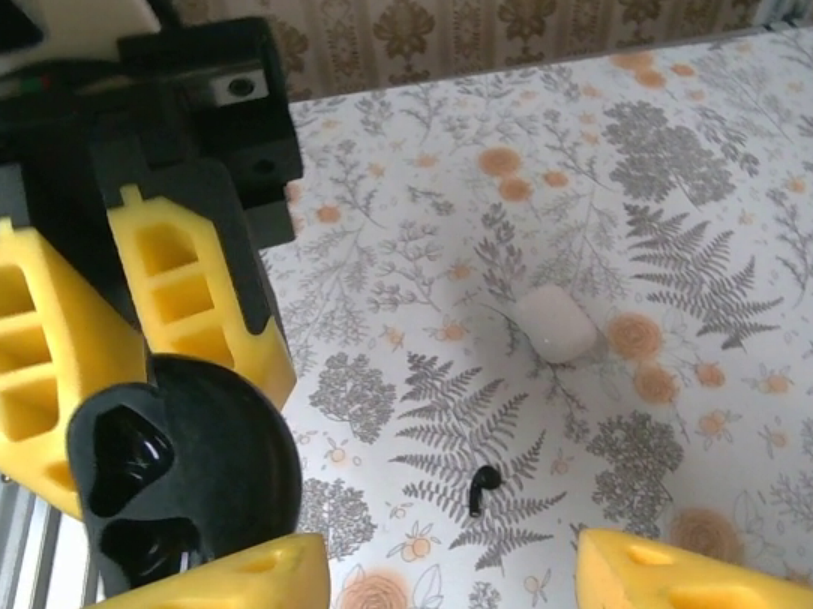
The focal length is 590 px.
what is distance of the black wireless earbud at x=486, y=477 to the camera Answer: 0.360 m
